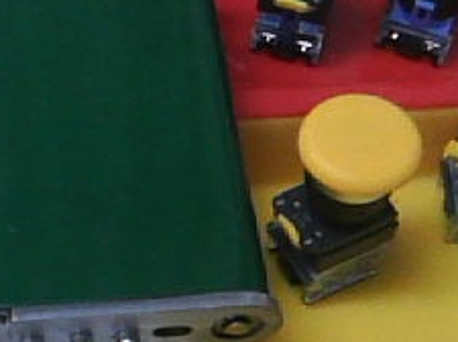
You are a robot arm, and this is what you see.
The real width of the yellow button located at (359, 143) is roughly 3.6cm.
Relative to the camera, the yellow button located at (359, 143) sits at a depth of 30.9cm.
